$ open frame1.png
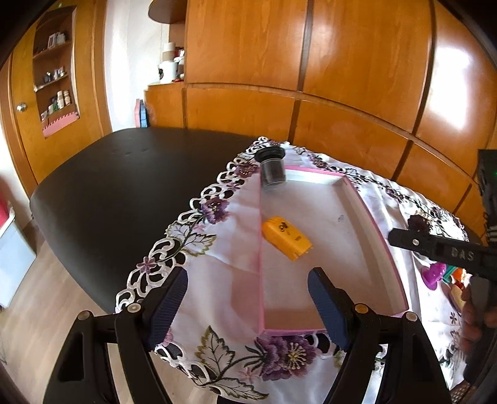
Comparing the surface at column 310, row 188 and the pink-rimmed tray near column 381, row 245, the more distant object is the surface at column 310, row 188.
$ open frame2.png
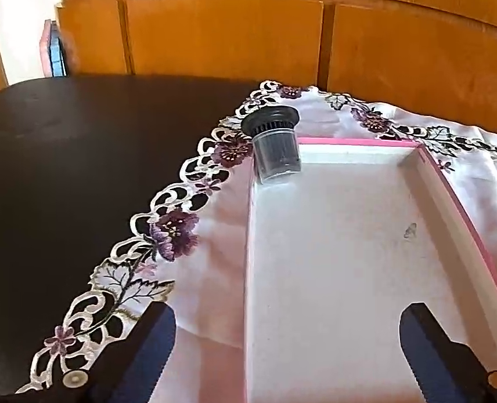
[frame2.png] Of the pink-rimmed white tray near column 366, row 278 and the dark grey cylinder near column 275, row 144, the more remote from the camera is the dark grey cylinder.
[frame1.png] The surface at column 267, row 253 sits 243 millimetres from the camera.
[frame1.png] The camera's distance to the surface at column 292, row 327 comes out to 173 millimetres.
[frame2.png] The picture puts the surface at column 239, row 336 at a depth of 235 millimetres.
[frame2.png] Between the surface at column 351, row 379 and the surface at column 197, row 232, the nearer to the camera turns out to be the surface at column 351, row 379.
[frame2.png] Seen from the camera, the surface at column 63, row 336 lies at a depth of 236 millimetres.
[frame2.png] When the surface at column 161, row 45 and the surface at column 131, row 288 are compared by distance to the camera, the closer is the surface at column 131, row 288.
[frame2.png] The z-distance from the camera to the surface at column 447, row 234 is 292 millimetres.
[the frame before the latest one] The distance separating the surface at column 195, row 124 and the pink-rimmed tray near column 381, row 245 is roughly 665 millimetres.
